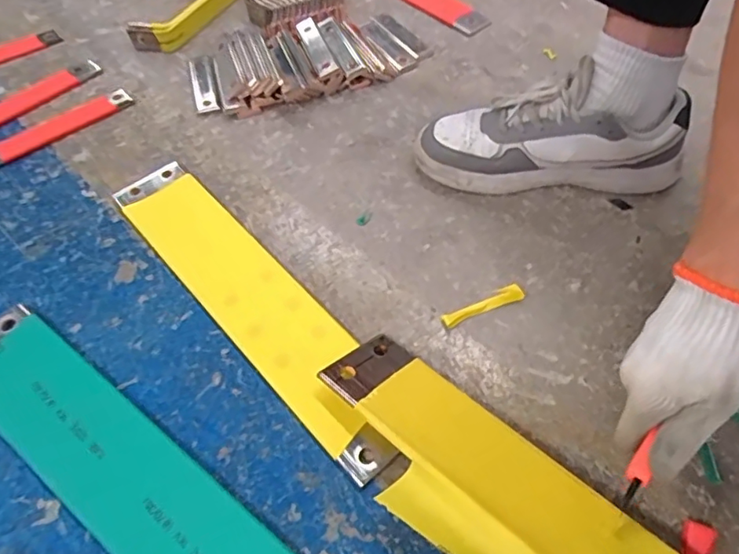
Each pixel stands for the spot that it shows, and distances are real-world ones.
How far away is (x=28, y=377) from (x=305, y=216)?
0.929 feet

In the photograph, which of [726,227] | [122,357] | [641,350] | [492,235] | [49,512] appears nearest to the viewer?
[726,227]

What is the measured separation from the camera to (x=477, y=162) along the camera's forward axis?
56.0 centimetres

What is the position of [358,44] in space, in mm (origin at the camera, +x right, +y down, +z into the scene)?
(-13, -302, 708)

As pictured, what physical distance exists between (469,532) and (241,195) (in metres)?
0.41

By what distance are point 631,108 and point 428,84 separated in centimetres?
27.9

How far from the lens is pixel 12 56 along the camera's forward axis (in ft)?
2.40

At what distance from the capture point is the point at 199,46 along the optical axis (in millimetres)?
733

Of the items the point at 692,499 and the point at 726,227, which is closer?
the point at 726,227

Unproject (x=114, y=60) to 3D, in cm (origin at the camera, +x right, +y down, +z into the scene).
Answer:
(-32.7, -27.9, 72.5)

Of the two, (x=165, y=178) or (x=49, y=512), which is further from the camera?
(x=165, y=178)

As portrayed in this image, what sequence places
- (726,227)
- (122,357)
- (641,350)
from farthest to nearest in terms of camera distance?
(122,357)
(641,350)
(726,227)

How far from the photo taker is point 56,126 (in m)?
0.66

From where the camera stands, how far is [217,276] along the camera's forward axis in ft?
1.77

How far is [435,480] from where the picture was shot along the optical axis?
0.39 m

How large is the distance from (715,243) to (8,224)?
64.1cm

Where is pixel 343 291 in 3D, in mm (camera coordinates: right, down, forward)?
(-24, 14, 526)

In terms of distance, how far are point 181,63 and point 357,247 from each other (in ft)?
1.25

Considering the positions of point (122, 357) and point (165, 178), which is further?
point (165, 178)

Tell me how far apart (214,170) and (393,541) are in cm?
42.7

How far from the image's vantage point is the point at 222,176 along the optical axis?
0.61 meters

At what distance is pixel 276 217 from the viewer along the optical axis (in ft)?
1.91

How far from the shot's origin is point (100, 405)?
1.539 ft
